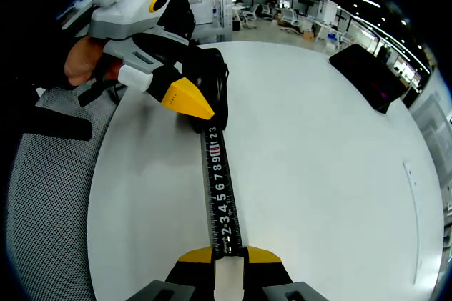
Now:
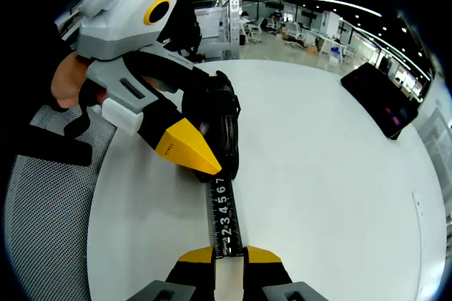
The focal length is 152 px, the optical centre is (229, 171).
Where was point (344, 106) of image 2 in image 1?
[332, 81]
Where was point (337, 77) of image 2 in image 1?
[326, 56]
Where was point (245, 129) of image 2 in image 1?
[236, 96]
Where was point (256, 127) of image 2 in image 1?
[246, 94]
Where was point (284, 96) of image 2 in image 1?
[273, 71]
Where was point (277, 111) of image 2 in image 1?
[266, 82]
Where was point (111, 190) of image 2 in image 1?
[113, 156]
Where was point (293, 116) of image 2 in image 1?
[281, 86]
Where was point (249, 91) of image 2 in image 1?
[240, 67]
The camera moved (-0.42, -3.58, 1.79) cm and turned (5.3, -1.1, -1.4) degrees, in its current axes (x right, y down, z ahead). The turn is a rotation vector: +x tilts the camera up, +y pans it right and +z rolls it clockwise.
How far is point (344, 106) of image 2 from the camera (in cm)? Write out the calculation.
Same point in image 1: (332, 81)
Lens distortion: too large to triangulate
Depth ≈ 23.2 cm
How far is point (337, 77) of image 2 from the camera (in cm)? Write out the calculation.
Same point in image 1: (326, 56)
Lens distortion: too large to triangulate
Depth ≈ 31.2 cm
